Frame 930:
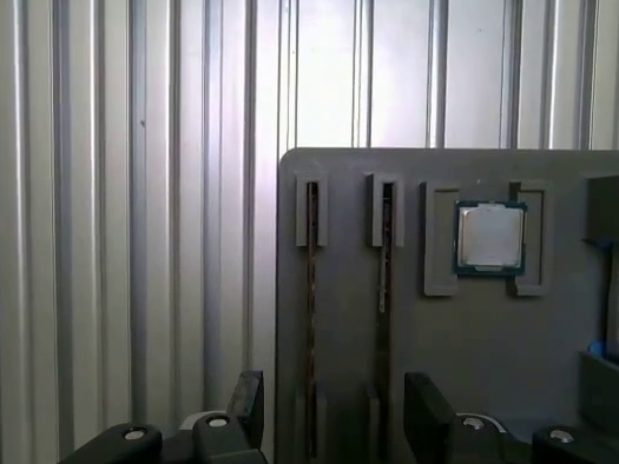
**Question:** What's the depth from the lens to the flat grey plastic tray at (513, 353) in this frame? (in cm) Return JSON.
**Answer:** {"value_cm": 24.5}

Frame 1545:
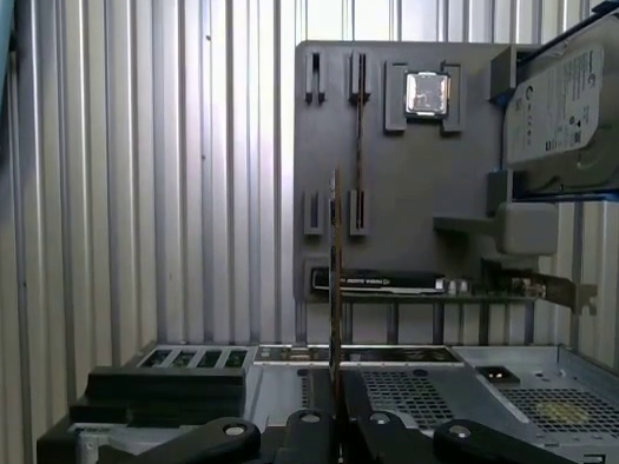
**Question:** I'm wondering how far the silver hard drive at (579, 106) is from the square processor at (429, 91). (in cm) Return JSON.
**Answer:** {"value_cm": 11.5}

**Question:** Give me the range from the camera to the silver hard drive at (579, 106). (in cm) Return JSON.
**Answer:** {"value_cm": 28.5}

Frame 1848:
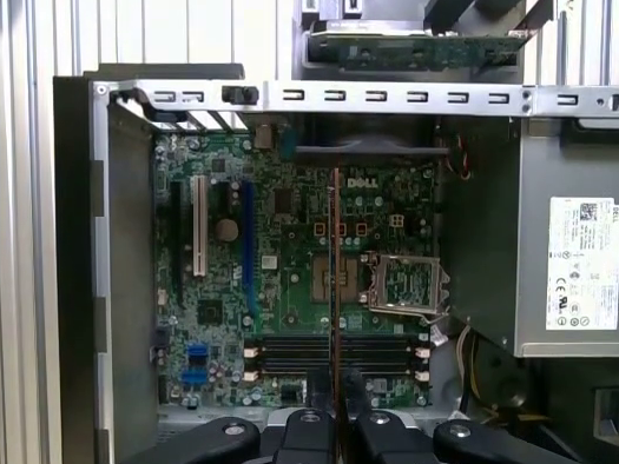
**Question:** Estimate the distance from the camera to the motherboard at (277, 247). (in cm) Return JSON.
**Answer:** {"value_cm": 40.7}

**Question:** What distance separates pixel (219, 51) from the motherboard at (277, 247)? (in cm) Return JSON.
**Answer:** {"value_cm": 18.1}

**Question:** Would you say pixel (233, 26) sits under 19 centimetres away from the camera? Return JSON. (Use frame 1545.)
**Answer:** {"value": false}

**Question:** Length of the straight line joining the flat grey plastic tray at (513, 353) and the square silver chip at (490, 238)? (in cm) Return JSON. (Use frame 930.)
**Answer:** {"value_cm": 6.5}

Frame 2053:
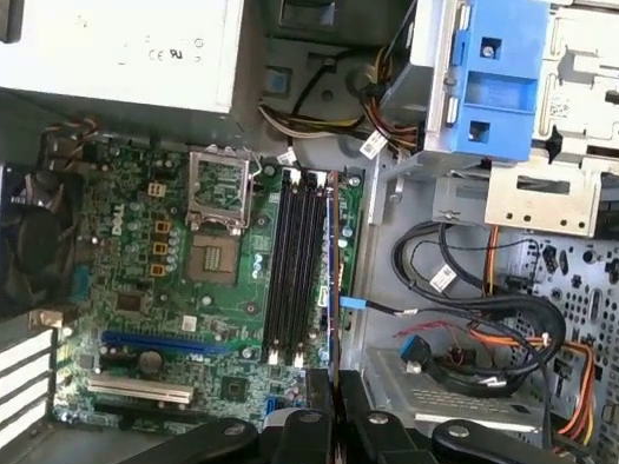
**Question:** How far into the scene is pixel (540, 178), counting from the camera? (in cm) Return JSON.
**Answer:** {"value_cm": 25.2}

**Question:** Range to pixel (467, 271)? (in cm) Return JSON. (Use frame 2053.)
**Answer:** {"value_cm": 41.0}

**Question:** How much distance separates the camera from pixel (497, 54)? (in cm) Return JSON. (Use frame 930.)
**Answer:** {"value_cm": 24.6}

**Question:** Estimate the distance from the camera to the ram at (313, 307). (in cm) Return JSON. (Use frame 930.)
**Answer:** {"value_cm": 23.9}

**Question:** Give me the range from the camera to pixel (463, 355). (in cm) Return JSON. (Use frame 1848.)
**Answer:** {"value_cm": 41.8}

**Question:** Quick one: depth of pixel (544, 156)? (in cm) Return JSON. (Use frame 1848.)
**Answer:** {"value_cm": 26.8}

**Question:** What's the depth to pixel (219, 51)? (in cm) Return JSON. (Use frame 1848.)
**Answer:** {"value_cm": 41.0}

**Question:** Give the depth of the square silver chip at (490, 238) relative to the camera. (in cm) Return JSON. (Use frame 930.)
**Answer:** {"value_cm": 23.2}

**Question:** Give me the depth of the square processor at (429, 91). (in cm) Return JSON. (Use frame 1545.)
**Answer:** {"value_cm": 37.1}

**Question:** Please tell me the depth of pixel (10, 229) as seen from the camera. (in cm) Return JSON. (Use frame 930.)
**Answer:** {"value_cm": 24.3}

